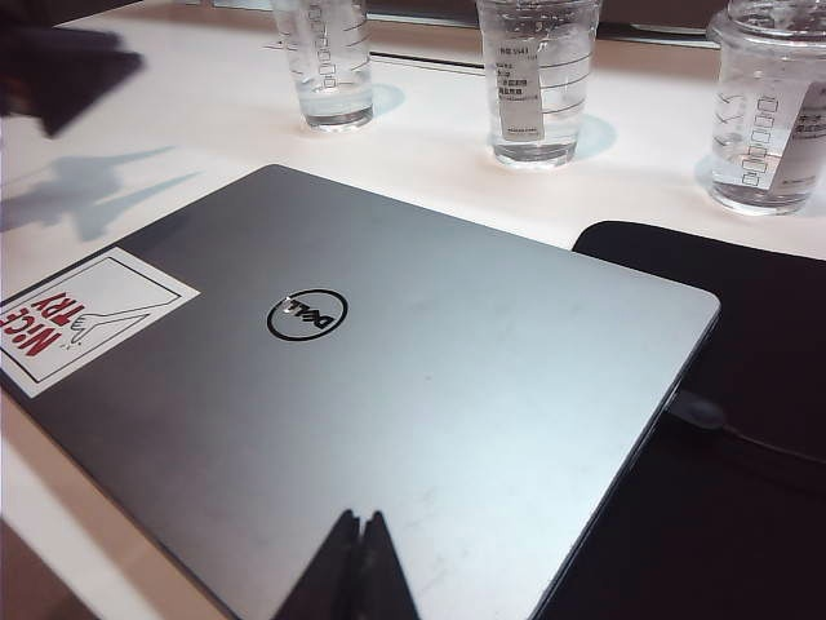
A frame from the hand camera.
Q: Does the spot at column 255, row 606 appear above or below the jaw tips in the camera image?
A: Below
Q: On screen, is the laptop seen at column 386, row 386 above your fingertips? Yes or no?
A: Yes
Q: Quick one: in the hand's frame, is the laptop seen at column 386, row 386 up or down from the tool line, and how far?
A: 0.073m down
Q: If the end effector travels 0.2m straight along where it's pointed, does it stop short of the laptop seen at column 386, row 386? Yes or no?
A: No
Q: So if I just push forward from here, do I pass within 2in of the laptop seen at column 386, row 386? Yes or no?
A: No
